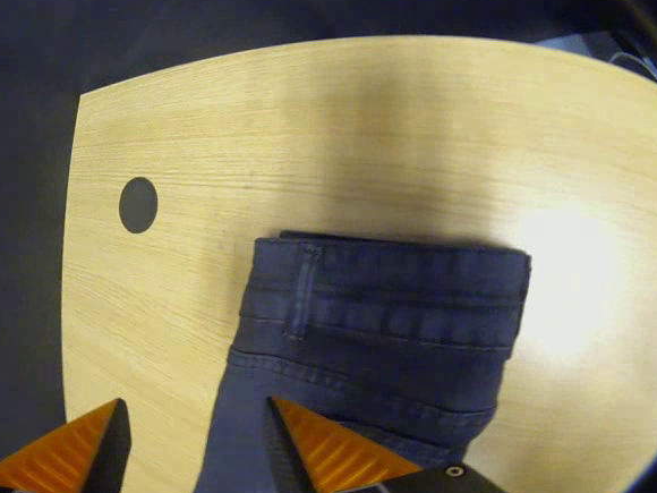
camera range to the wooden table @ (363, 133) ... 22.2 centimeters
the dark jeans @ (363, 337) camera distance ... 20.6 centimeters
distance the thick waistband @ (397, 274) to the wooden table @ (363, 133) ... 9.9 centimeters
